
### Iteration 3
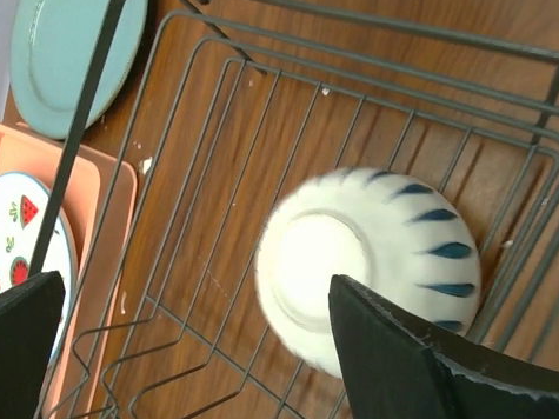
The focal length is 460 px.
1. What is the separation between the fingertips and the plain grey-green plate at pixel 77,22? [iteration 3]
15.6in.
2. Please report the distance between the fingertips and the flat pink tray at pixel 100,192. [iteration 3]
9.9in.

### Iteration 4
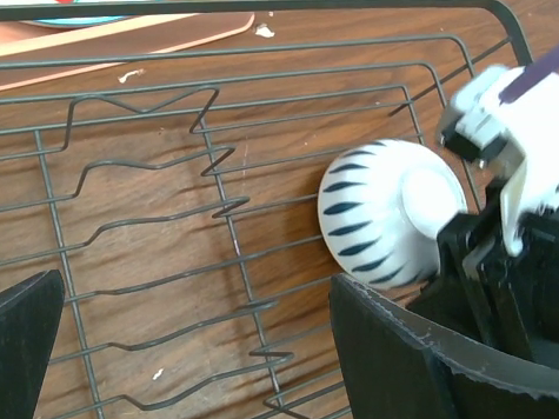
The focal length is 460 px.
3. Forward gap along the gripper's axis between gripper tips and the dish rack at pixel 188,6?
5.9in.

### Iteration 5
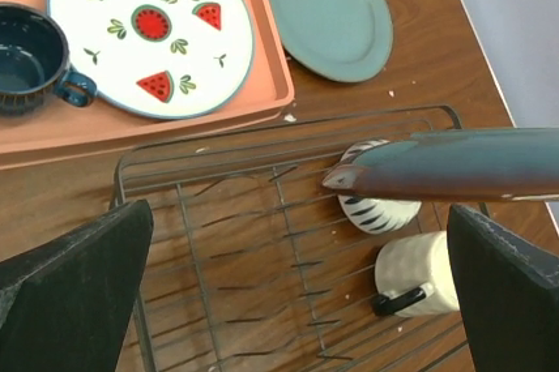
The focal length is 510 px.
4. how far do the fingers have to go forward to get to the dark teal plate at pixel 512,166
2.4in.
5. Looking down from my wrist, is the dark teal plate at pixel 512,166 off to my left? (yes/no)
No.
